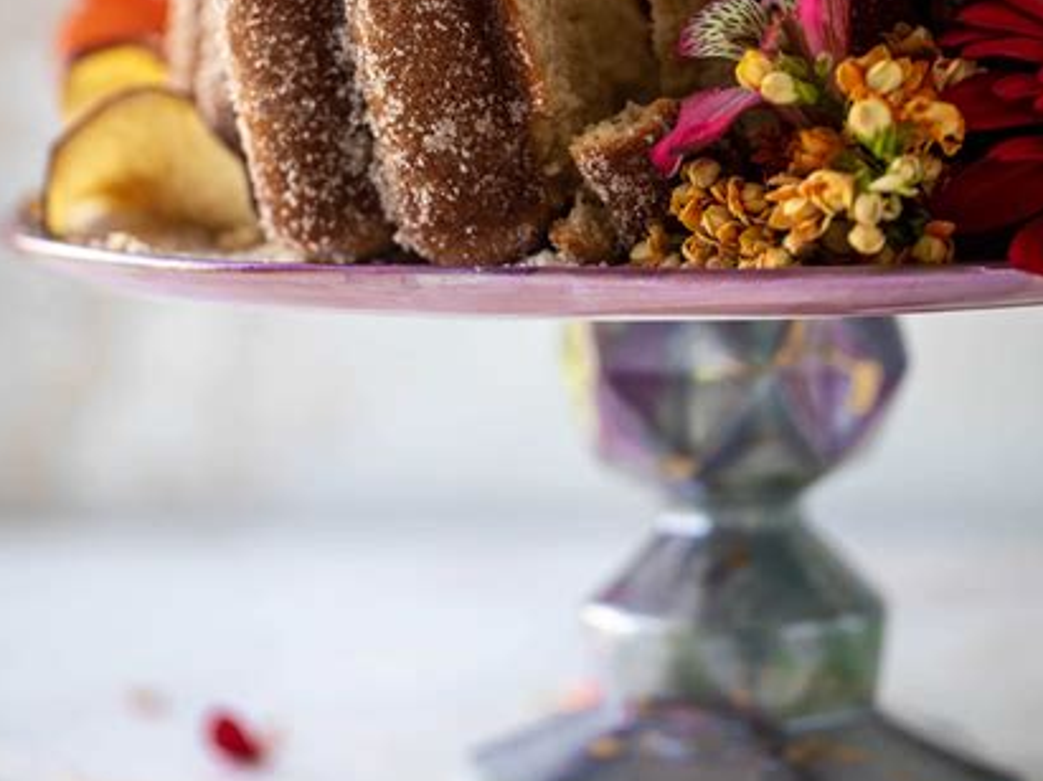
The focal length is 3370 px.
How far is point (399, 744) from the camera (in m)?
0.72
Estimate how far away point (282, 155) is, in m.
0.59
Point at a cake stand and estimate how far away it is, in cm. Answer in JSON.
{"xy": [714, 554], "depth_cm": 65.8}
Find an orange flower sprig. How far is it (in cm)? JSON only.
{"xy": [808, 122], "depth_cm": 55.8}
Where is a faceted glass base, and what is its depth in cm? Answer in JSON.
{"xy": [732, 779], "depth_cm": 64.0}
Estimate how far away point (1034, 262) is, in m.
0.54
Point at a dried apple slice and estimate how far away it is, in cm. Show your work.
Location: (145, 173)
Edges: (49, 163), (247, 183)
Apparent size = sqrt((247 - 49)**2 + (183 - 163)**2) = 199 px
Physical size ~ 3.7 cm
Depth = focal length * physical size / apparent size = 3370 * 3.7 / 199 = 62.7 cm
